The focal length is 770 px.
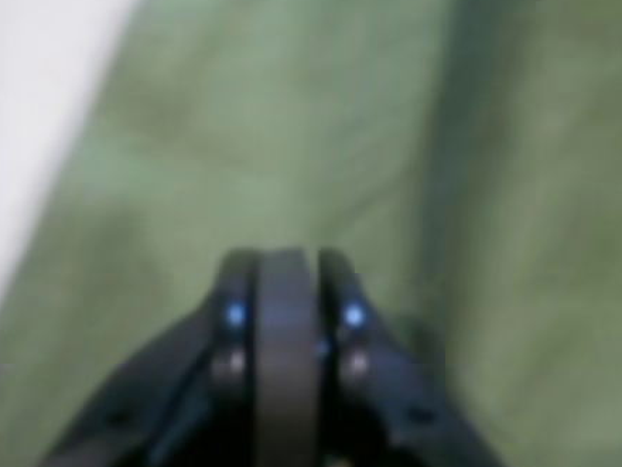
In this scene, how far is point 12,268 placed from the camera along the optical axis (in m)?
0.142

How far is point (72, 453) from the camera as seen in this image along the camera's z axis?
76 millimetres

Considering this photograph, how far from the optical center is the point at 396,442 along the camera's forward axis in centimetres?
7.8

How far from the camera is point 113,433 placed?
0.079 metres

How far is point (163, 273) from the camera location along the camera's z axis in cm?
14.4

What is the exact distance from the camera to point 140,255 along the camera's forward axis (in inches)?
5.70

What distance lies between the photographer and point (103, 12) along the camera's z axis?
156mm

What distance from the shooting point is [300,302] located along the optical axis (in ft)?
0.330

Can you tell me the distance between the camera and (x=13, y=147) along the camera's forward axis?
14.8cm
